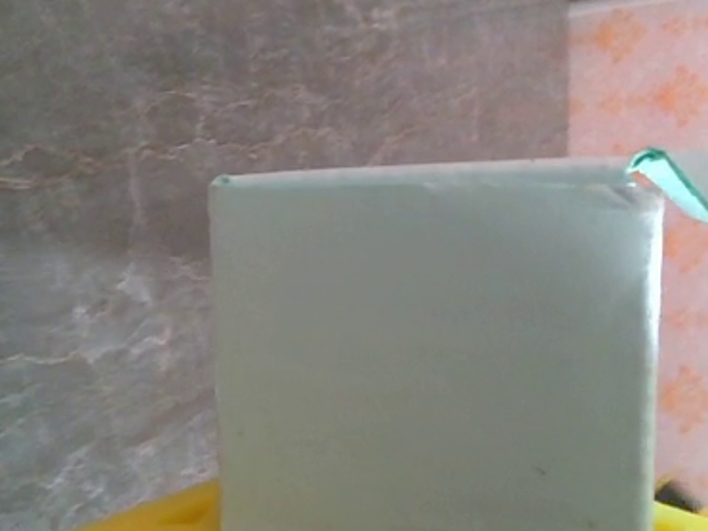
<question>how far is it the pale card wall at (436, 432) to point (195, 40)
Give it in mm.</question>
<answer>236 millimetres</answer>
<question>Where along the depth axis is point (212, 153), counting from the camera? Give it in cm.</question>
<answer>27.7 centimetres</answer>
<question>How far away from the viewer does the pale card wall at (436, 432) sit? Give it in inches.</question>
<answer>2.5 inches</answer>
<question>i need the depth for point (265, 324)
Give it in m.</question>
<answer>0.067 metres</answer>
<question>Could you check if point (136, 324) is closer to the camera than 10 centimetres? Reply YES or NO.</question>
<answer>NO</answer>
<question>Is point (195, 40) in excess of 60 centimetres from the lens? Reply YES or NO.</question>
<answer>NO</answer>
